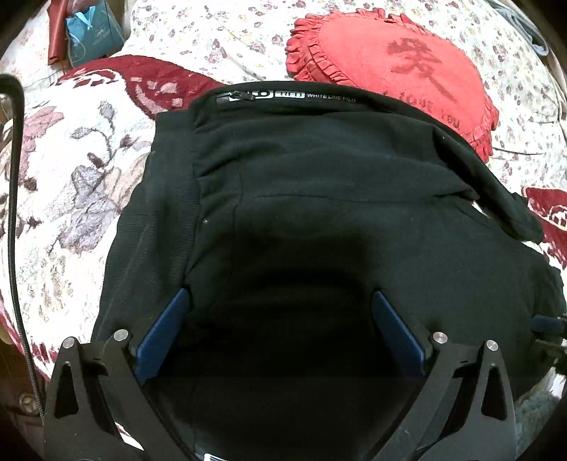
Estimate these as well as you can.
(1) Between the surface at 321,360 and the surface at 304,218, what's the distance? Use a full sentence.
Solution: From the surface at 321,360 to the surface at 304,218 it is 0.079 m.
(2) which of the surface at 104,146 and the surface at 304,218 does the camera see from farther away
Use a full sentence.
Solution: In this photo, of the surface at 104,146 and the surface at 304,218, the more distant one is the surface at 104,146.
(3) How much farther from the viewer is the surface at 441,221 than the surface at 321,360? Use a full sentence.
Solution: Taking the surface at 321,360 as the reference, the surface at 441,221 is farther away by 0.050 m.
(4) Could you check which is nearer to the camera, the surface at 290,375 or the surface at 296,287? Use a full sentence.
Solution: Looking at the surface at 290,375 and the surface at 296,287, the camera sits closer to the surface at 290,375.
